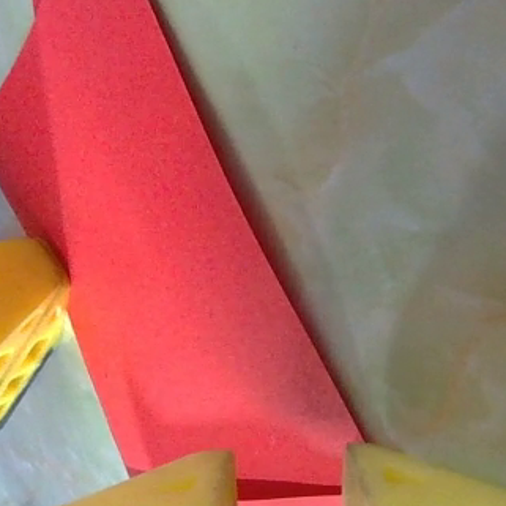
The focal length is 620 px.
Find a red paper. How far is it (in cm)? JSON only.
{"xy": [200, 355], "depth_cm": 11.9}
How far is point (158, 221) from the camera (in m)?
0.11
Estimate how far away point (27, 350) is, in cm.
15.8
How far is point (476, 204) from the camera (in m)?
0.07
